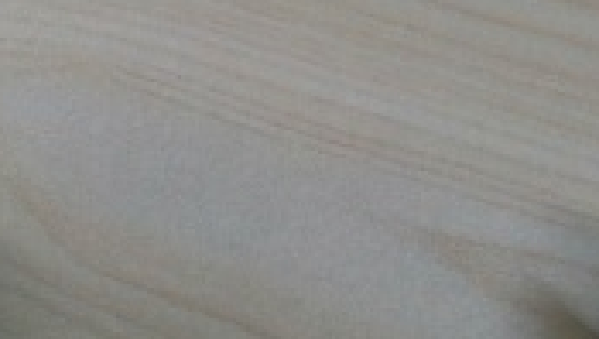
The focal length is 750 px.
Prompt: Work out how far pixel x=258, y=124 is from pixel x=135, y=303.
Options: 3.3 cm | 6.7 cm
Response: 3.3 cm

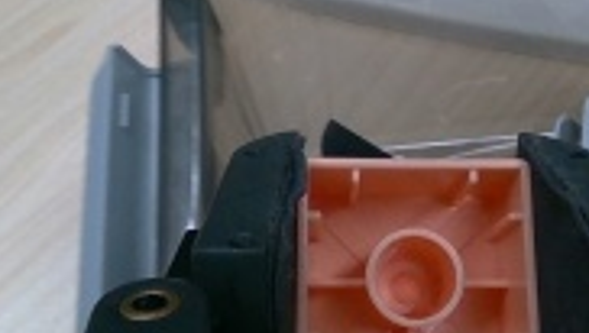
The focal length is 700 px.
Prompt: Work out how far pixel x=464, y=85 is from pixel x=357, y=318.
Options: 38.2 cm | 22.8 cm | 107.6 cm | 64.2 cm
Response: 22.8 cm

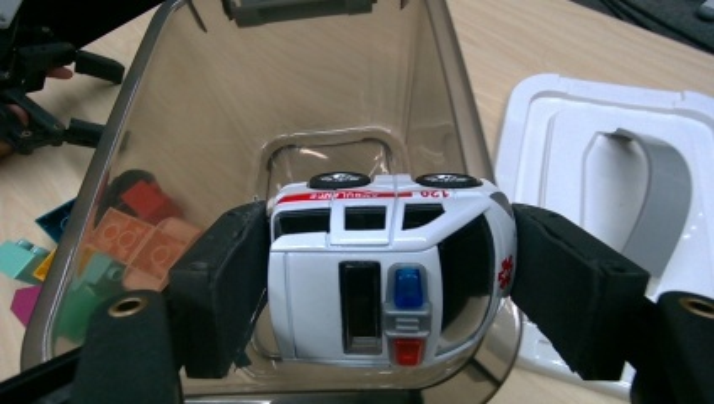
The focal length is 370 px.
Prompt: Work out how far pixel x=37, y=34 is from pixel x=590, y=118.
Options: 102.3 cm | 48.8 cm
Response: 48.8 cm

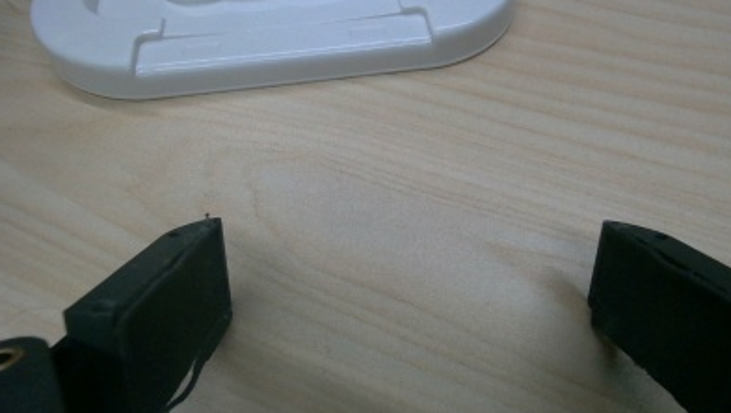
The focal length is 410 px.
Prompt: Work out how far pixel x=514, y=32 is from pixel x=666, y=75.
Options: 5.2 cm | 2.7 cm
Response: 5.2 cm

